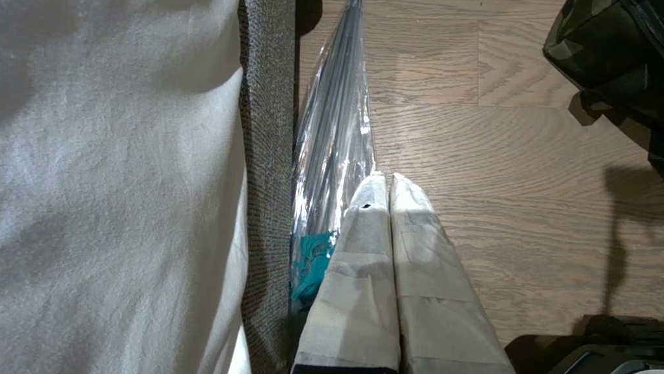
the grey sofa near 265,131 distance from lens (cm) = 35
depth to point 68,301 (cm) = 12
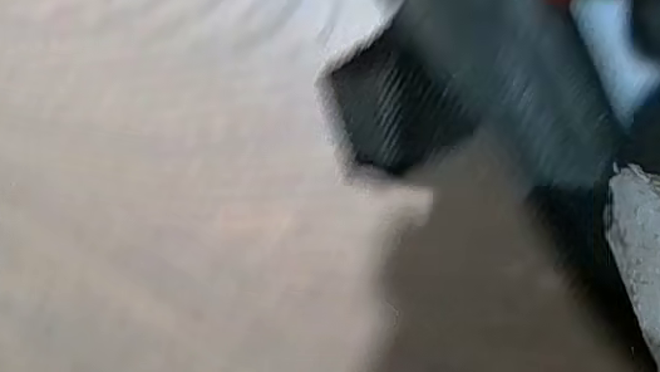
point 37,371 distance from lens (cm) = 41
depth to point 132,215 (cm) = 36
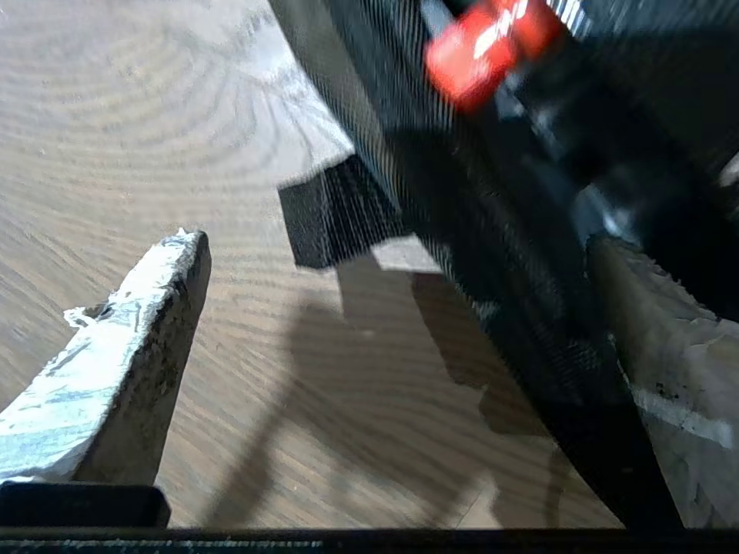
point 684,332 distance from lens (cm) = 9
depth to point 526,442 (cm) = 26
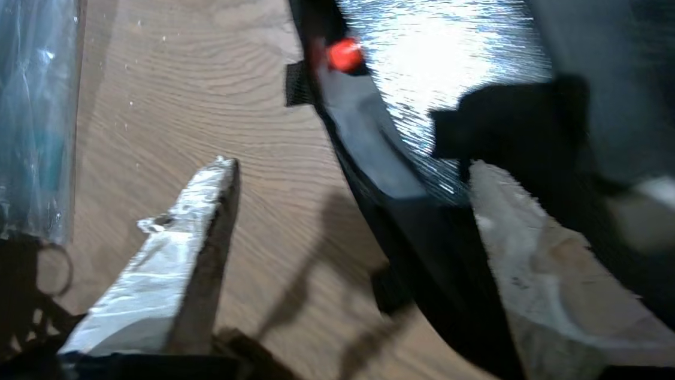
point 293,133 distance from lens (cm) = 38
depth to point 293,166 (cm) = 39
